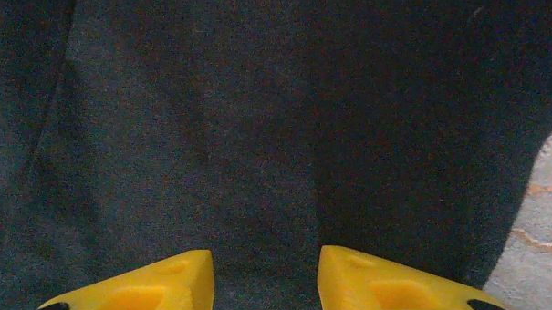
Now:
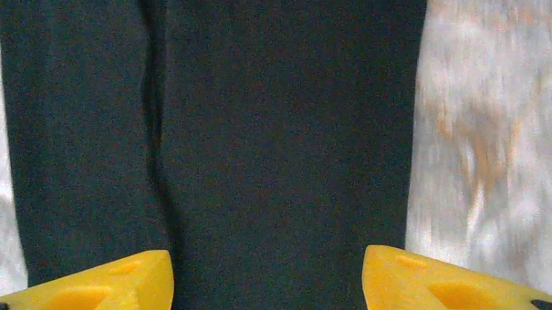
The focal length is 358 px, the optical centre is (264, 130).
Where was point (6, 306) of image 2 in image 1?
on the gripper
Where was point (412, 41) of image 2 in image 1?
out of view
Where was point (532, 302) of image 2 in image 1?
on the gripper
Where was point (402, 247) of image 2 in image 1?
on the gripper
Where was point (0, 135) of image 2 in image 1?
out of view
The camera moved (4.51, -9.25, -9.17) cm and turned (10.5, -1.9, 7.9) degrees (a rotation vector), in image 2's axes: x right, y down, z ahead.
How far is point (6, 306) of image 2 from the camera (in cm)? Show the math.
Match in image 1: it moves with the camera, so can't triangulate
Depth by eye ≈ 6.3 cm
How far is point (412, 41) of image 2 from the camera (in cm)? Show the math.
Match in image 1: out of view, so can't triangulate
Depth by eye ≈ 13.0 cm
